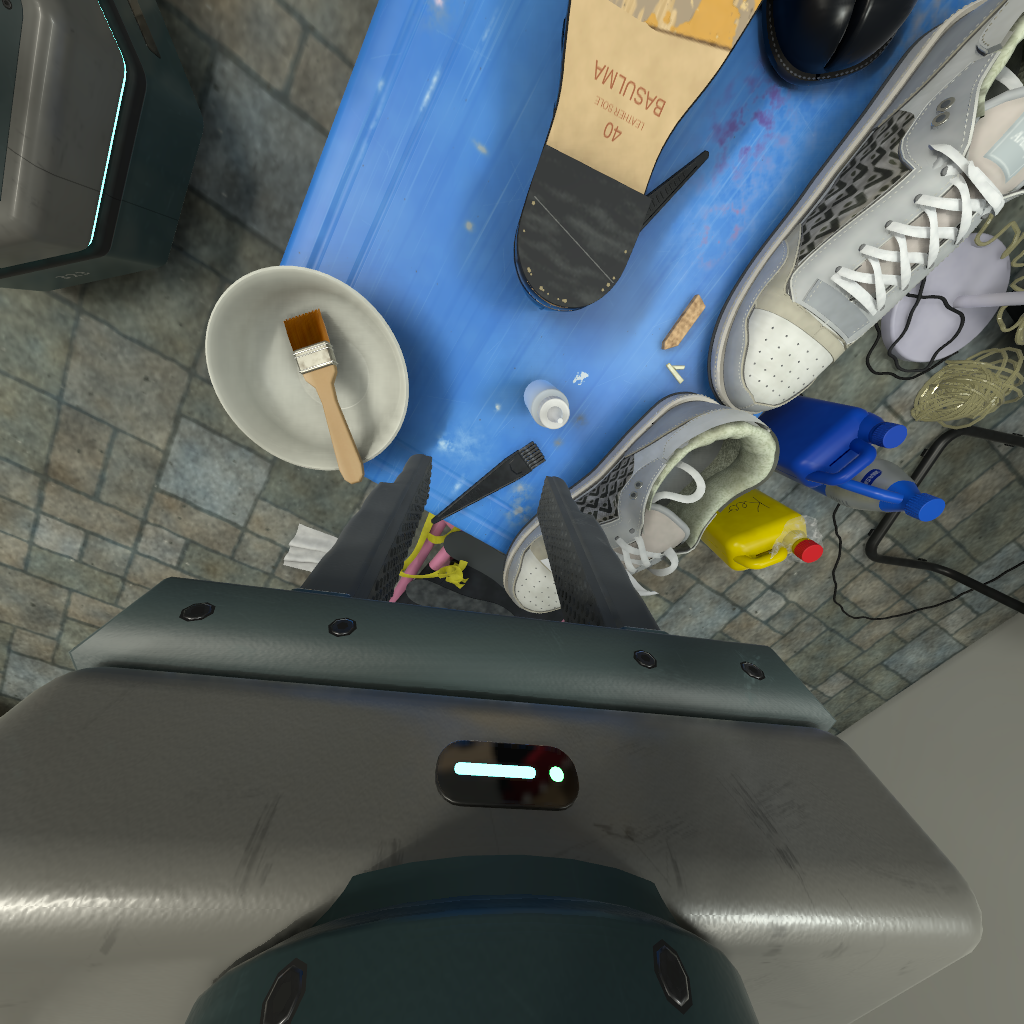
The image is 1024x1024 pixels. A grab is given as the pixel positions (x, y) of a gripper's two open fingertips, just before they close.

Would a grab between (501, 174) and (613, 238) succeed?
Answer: No

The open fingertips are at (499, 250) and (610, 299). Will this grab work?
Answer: Yes

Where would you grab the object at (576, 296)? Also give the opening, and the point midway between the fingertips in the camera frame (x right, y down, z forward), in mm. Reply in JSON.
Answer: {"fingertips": [[503, 262], [616, 287]], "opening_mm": 85, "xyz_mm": [36, -172, 273]}

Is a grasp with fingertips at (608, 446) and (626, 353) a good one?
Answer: No

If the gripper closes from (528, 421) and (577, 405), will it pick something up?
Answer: Yes

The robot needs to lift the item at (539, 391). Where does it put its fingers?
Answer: [[529, 429], [573, 389]]

